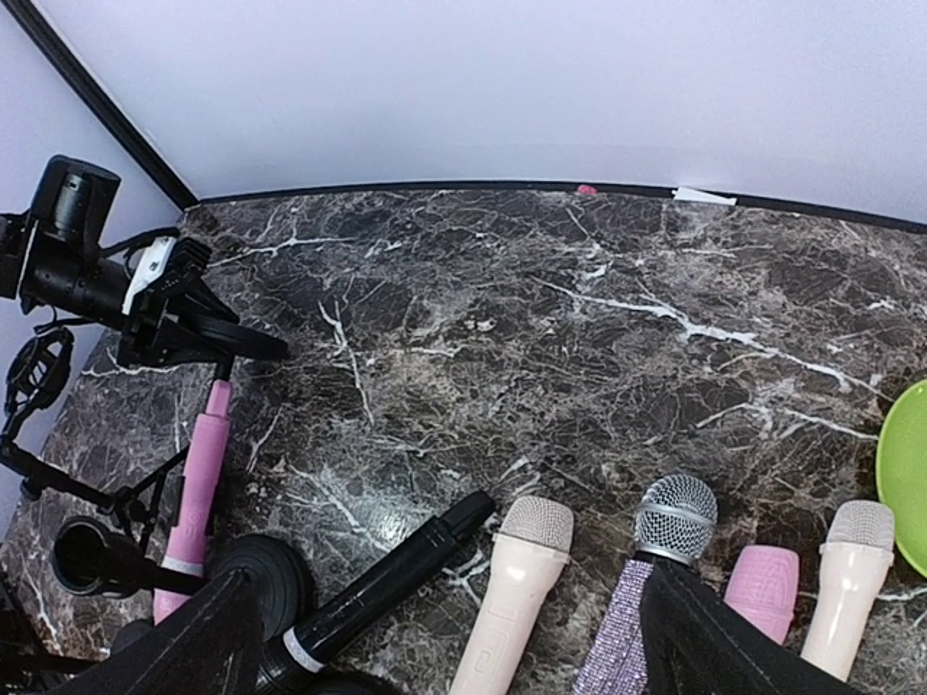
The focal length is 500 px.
**Is the pale pink microphone near (761,592) higher or lower than the gripper's aim point in the wrist camera, and by what distance in centimetres? Use signs: + is up.**
-12.5

**How far ahead, along the approach direction, is the pale pink microphone near (761,592) from the gripper fingers in centimetres?**
7.3

**What lateral offset separates the pale pink microphone near (761,592) from the gripper's fingertips in centimetres? Use signs: + is right.**
17.0

